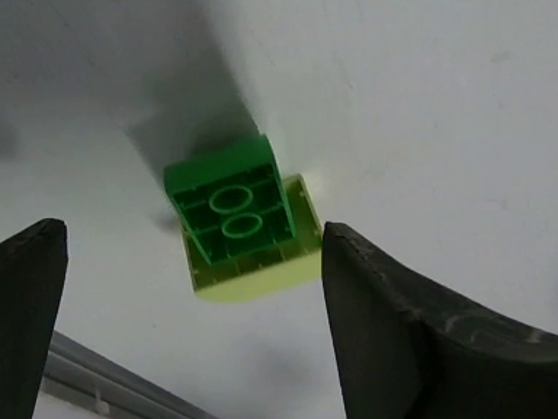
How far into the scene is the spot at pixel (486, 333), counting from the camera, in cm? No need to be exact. 8
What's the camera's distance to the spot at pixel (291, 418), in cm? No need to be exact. 50
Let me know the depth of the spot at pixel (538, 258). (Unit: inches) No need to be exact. 13
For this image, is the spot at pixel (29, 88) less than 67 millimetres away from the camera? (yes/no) No
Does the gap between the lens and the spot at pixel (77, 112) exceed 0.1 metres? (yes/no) Yes
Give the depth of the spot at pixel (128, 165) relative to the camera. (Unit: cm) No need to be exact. 18
